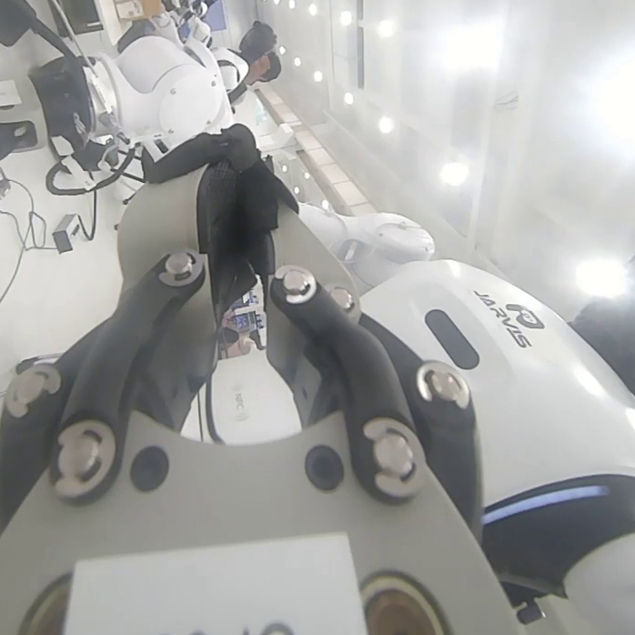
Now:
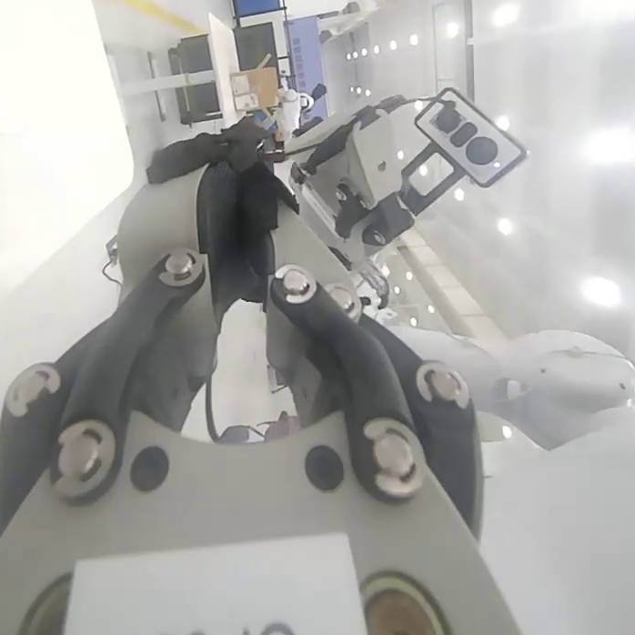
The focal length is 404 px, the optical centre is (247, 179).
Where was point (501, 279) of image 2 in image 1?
[381, 171]
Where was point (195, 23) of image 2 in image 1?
out of view
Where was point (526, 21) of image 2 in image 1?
out of view
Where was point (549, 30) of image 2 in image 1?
out of view
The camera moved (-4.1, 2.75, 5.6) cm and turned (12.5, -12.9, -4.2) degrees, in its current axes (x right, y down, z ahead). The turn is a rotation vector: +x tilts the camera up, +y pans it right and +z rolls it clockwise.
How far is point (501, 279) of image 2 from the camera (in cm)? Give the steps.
Match in image 1: (381, 171)
Lens distortion: small
Corrected for the turn = (381, 171) rotated by (-12.5, 12.9, 4.2) degrees = (494, 280)
Disparity in x = 494 − 501 = -7 px, too small to triangulate
Estimated depth ≈ 540.9 cm
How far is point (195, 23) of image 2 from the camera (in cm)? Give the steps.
Match in image 1: out of view, so can't triangulate
Estimated depth ≈ 418.1 cm
